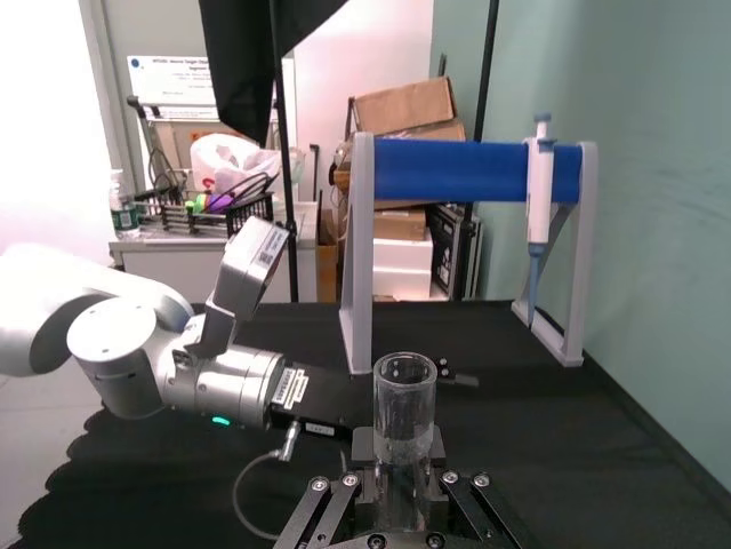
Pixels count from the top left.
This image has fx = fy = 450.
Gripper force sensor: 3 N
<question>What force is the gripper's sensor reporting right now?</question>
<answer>3 N</answer>
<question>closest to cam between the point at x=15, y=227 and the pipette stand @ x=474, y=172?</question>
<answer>Pretty sure it's the pipette stand @ x=474, y=172.</answer>
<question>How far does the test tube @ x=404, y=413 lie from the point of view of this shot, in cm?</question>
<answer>The test tube @ x=404, y=413 sits about 13.8cm away.</answer>
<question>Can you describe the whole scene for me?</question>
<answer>A clear cylinder is held in a dark gripper at the front, over a table covered in black. A white and silver robot arm reaches in from the left, and a pipette hangs on a stand with a blue crosspiece toward the right. Cardboard boxes, a plastic bag and other clutter sit in the background near pale walls.</answer>
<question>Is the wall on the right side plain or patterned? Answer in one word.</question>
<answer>Plain</answer>
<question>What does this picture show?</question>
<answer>A gripper holds a clear cylindrical container above a black-covered table, with a robot arm on the left and a pipette hanging from a stand behind.</answer>
